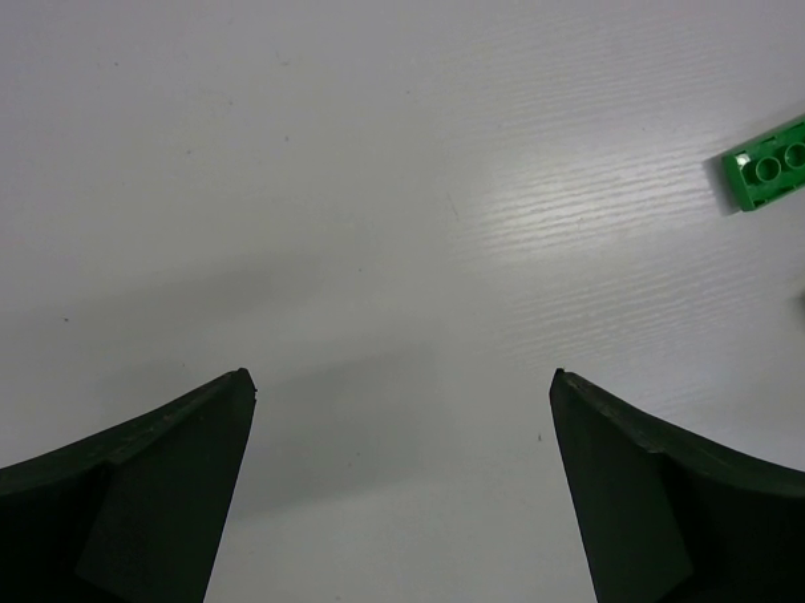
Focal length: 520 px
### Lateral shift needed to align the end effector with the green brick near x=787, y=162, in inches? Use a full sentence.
Measured left/right from the fingertips, the green brick near x=787, y=162 sits 7.6 inches right.

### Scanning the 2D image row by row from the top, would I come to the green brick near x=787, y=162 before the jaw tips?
Yes.

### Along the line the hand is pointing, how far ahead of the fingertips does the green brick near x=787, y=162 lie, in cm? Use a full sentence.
In the pointing direction, the distance still to close between the jaws and the green brick near x=787, y=162 is 14.6 centimeters.

